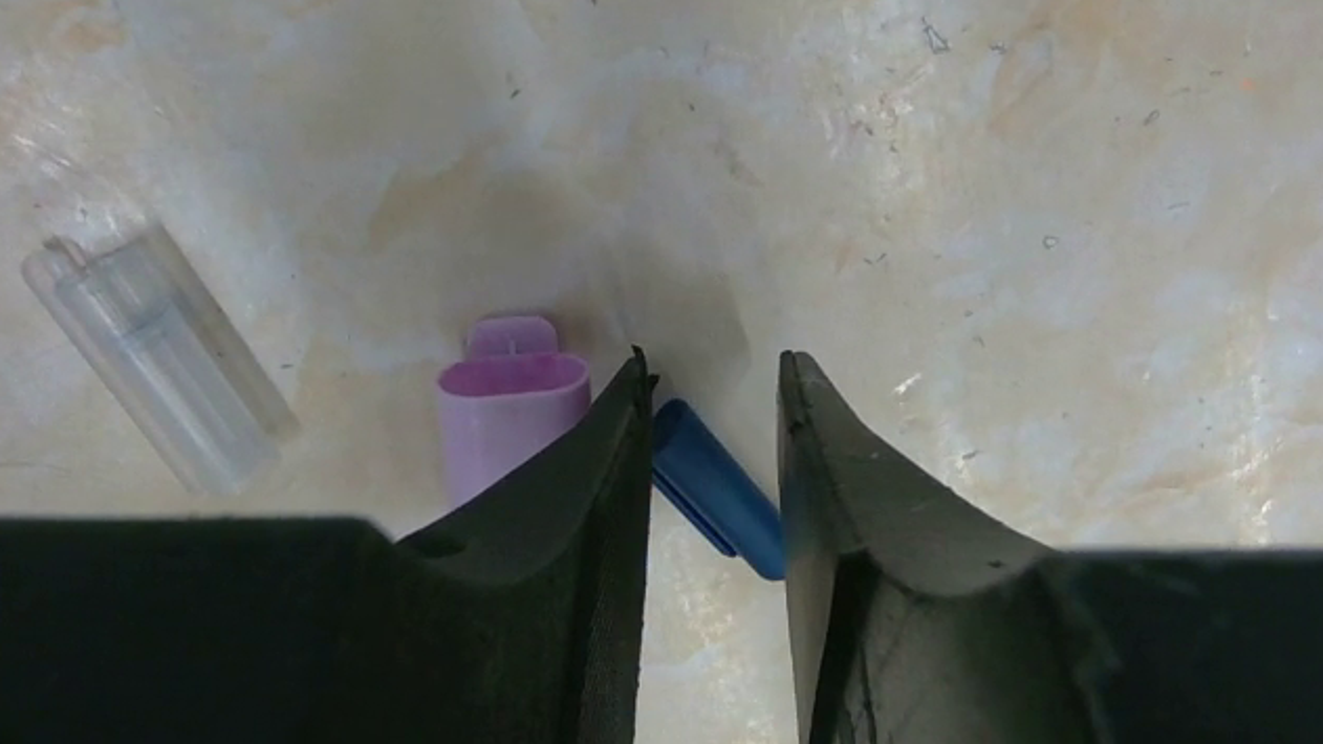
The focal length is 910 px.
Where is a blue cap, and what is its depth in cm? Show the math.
Location: (709, 489)
Edge pixels: (689, 519), (743, 473)
Span in the image = sqrt((743 - 689)^2 + (519 - 473)^2) = 71 px
Real span ≈ 1.3 cm
Depth = focal length * real span / span in the image = 910 * 1.3 / 71 = 16.7 cm
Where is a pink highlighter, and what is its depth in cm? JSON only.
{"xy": [512, 403], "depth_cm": 13.5}
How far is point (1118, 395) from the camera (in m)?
0.187
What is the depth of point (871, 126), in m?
0.153
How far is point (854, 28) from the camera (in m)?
0.146
